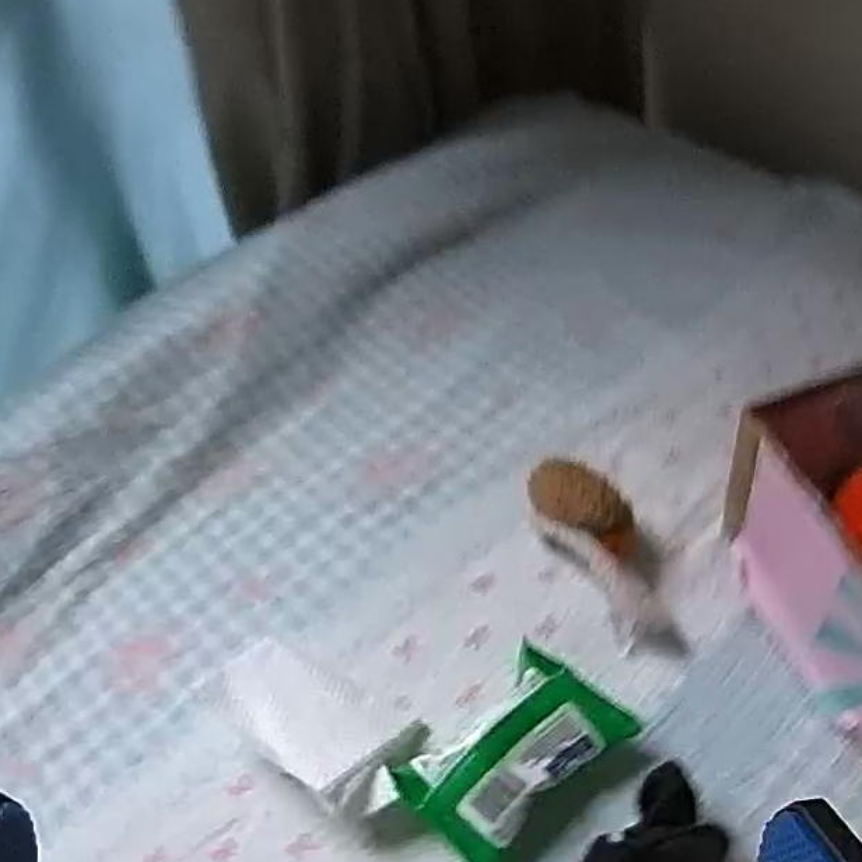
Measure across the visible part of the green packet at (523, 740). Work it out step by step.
Actual size ≈ 10.4 cm
Edges: (437, 830), (581, 680)
Size in pixels = √((581 − 437)² + (830 − 680)²) = 208 px
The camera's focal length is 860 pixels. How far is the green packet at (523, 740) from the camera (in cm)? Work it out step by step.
Distance from the camera = focal length × actual size ÷ size in pixels = 860 × 10.4 ÷ 208 = 43.0 cm
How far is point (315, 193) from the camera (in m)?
0.827
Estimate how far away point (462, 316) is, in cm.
66.6
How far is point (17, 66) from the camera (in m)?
0.706
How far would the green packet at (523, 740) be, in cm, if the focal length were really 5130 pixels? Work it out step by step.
Distance from the camera = focal length × actual size ÷ size in pixels = 5130 × 10.4 ÷ 208 = 256.5 cm
